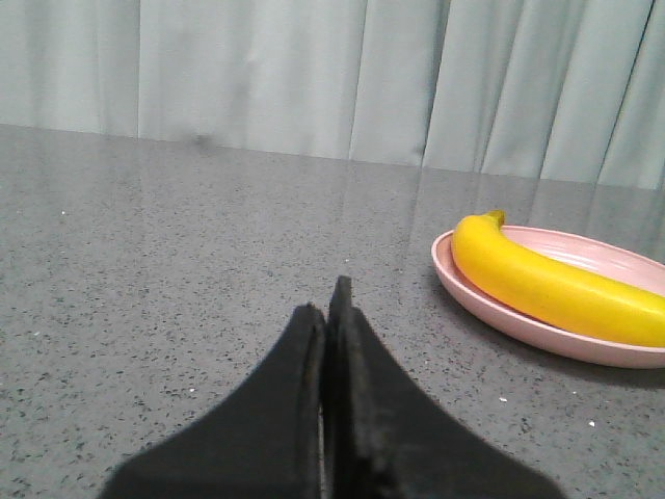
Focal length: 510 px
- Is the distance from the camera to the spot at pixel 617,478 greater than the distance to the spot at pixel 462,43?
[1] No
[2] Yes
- 1
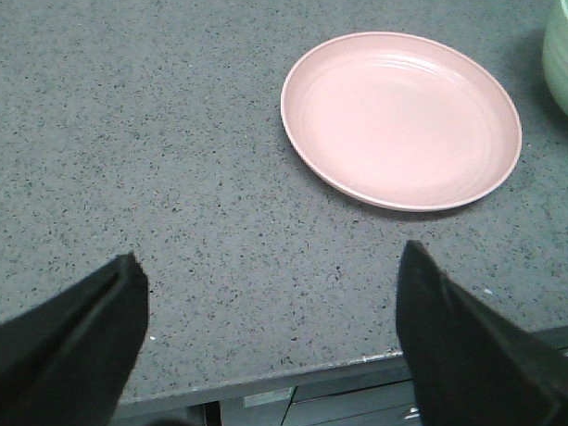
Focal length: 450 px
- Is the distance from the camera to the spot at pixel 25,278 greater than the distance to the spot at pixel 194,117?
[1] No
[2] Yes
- 1
